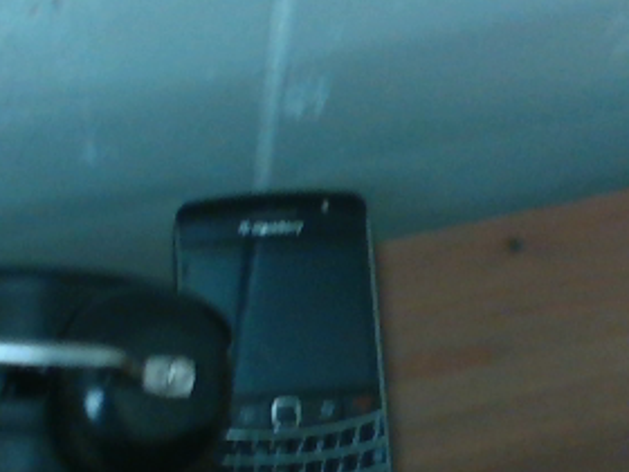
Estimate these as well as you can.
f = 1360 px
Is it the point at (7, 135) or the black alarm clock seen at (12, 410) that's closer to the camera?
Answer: Comparing the point at (7, 135) and the black alarm clock seen at (12, 410), the smaller distance from the camera belongs to the black alarm clock seen at (12, 410).
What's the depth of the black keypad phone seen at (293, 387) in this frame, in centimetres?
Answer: The z-distance from the camera to the black keypad phone seen at (293, 387) is 39.6 cm.
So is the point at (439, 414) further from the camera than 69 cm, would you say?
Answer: No
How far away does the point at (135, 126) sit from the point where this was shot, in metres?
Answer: The z-distance from the camera to the point at (135, 126) is 0.368 m.
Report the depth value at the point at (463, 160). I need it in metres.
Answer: The point at (463, 160) lies at roughly 0.469 m from the camera.
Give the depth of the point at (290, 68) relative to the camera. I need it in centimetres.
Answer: In this image, the depth of the point at (290, 68) is roughly 35.6 cm.
